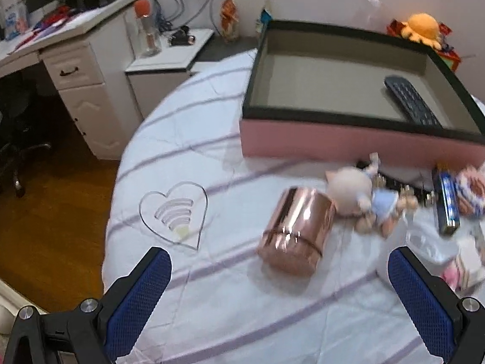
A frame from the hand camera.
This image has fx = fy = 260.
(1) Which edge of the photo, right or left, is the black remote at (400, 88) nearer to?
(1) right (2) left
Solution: (1) right
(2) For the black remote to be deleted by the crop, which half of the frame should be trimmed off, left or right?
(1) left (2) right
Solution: (2) right
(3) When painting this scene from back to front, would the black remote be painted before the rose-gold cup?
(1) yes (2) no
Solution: (1) yes
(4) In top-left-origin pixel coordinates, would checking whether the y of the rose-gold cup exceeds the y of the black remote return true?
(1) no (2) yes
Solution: (2) yes
